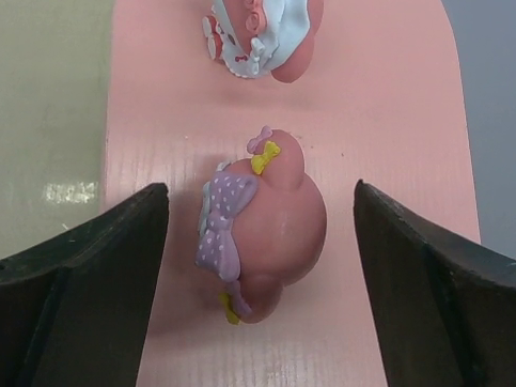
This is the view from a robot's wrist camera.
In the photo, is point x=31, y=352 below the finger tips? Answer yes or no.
Yes.
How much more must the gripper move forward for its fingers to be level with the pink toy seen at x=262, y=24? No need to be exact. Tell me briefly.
About 3 cm.
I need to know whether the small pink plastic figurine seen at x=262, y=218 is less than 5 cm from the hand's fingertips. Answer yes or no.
Yes
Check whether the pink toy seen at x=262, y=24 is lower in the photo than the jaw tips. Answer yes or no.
No.
